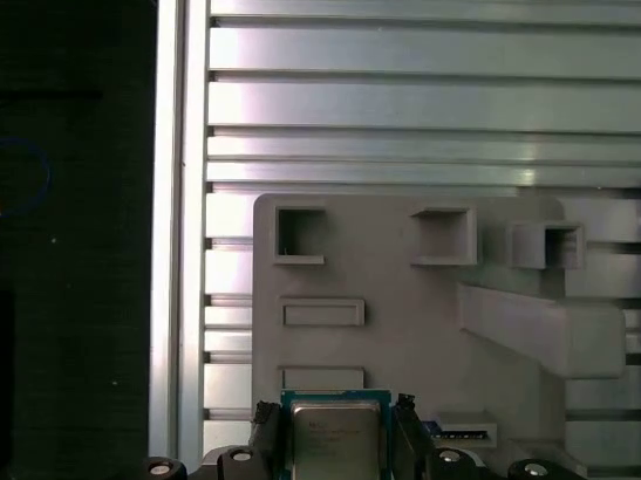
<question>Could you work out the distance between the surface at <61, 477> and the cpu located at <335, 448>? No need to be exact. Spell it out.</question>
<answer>one hundred twenty-nine centimetres</answer>
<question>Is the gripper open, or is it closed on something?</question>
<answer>The gripper is closed on a computer chip.</answer>
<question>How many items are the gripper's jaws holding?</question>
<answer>Just one.</answer>
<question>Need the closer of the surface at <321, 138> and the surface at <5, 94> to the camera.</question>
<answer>the surface at <321, 138></answer>
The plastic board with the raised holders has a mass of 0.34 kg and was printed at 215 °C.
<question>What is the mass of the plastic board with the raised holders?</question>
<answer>Its mass is 0.34 kg.</answer>
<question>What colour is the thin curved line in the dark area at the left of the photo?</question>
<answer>Blue.</answer>
